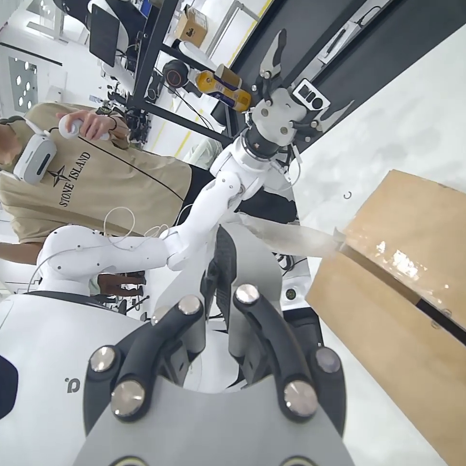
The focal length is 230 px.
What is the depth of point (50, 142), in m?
0.754
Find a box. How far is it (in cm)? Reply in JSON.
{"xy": [190, 29], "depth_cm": 154.8}
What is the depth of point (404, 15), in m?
0.695
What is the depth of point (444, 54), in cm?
38.0
